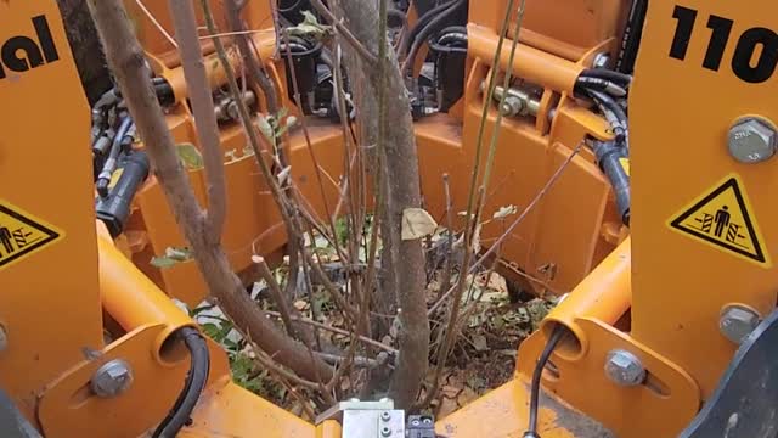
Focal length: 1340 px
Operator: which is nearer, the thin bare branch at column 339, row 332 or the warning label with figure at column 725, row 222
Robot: warning label with figure
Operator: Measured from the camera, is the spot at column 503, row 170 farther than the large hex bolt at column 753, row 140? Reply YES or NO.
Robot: YES
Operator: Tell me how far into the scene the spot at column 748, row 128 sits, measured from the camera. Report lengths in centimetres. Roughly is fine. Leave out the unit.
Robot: 111
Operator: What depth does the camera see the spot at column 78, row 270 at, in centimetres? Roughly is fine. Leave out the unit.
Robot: 121
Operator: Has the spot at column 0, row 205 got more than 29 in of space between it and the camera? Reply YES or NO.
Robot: YES
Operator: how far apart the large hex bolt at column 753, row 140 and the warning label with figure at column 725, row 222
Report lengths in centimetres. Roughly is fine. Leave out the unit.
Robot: 9
